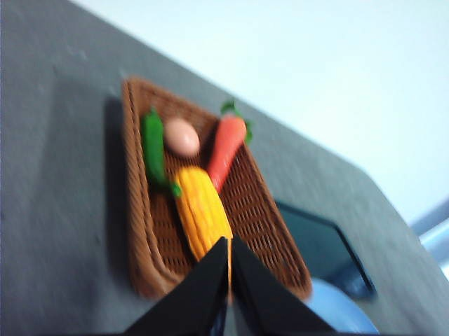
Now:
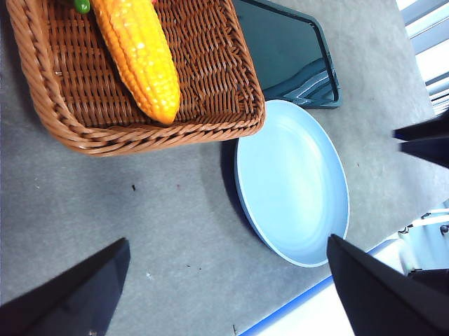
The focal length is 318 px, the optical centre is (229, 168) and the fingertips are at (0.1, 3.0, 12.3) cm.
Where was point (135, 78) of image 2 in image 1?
[203, 245]
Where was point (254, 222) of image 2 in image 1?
out of view
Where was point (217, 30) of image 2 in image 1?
[263, 218]
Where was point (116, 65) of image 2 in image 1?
[188, 236]
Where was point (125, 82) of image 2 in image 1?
[192, 250]
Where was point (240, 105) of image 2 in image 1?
[287, 277]
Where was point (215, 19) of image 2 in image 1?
[260, 210]
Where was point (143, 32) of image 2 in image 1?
[213, 213]
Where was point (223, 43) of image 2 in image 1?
[268, 228]
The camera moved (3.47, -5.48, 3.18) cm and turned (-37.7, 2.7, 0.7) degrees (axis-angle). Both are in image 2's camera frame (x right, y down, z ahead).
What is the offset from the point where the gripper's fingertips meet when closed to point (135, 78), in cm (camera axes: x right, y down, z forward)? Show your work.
Match in image 1: (203, 245)
Lens distortion: small
With the camera's turn undone = (203, 245) rotated by (37.7, -2.7, -0.7) degrees = (185, 26)
Disparity in y = 26 - 78 = -52 px
Pixels from centre = 26 - 168 = -142 px
Depth = (focal length · move down - pixels from centre · move ahead) / disparity = (318 · (-5.48) - (-142) · 3.18) / (-52) = (-1742.64 - (-451.56)) / (-52) = -1291.08 / (-52) = 24.8 cm
Right of the camera = (x - centre x) · depth / focal length = (135 - 229) · 24.8 / 318 = -7.3 cm
Down from the camera = (y - centre y) · depth / focal length = (78 - 168) · 24.8 / 318 = -7.0 cm
From the fingertips = (right, down, depth) - fingertips = (-7.3, -7.0, 24.8) - (0.1, 3.0, 12.3) = (-7.4, -10.0, 12.5) cm
Between the fingers? no
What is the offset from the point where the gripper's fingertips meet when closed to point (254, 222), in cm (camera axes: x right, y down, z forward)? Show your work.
Match in image 1: out of view, so can't triangulate
Depth ≈ 32.4 cm
Right of the camera = (x - centre x) · depth / focal length = (254 - 229) · 32.4 / 318 = 2.5 cm
Down from the camera = (y - centre y) · depth / focal length = (222 - 168) · 32.4 / 318 = 5.5 cm
From the fingertips = (right, down, depth) - fingertips = (2.5, 5.5, 32.4) - (0.1, 3.0, 12.3) = (2.4, 2.5, 20.1) cm
Between the fingers? no
